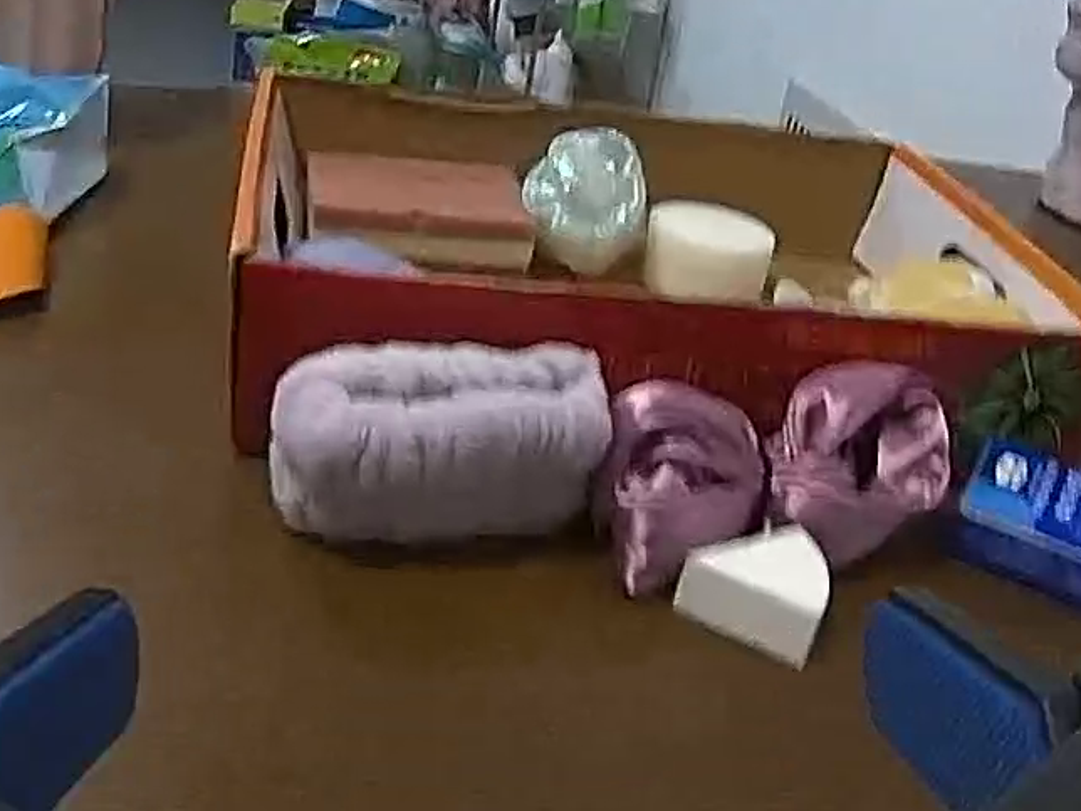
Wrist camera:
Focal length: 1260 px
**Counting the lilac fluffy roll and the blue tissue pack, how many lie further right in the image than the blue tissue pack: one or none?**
none

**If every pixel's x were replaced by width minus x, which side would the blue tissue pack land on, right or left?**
left

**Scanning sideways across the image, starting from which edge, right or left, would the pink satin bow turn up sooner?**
right

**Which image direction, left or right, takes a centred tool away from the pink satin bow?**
left

